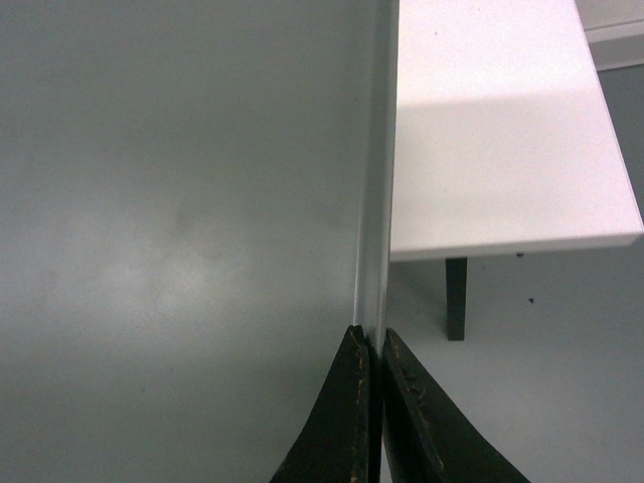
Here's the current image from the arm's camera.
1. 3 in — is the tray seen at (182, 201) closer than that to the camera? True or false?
False
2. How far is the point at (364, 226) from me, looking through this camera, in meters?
Around 0.112 m
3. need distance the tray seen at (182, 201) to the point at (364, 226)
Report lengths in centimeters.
Around 5.7 cm
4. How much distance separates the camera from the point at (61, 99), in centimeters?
Around 14.3 cm
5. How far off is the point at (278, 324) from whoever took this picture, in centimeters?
Around 11.1 cm
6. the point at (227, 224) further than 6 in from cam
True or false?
False
